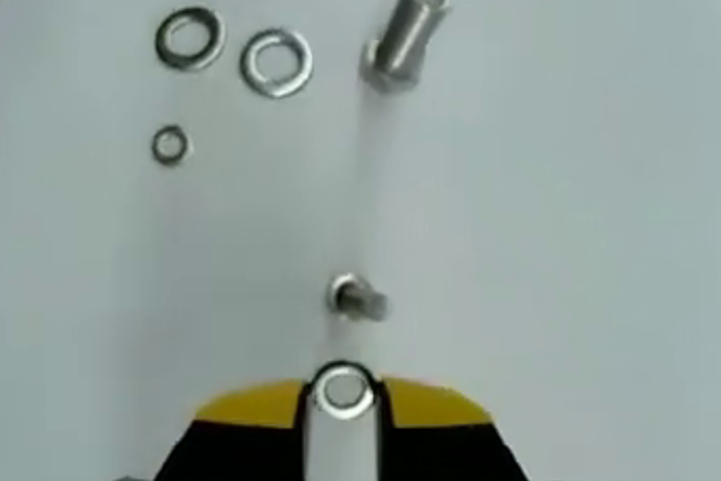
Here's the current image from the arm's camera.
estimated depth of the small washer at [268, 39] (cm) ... 21.2
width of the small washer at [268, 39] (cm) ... 3.4
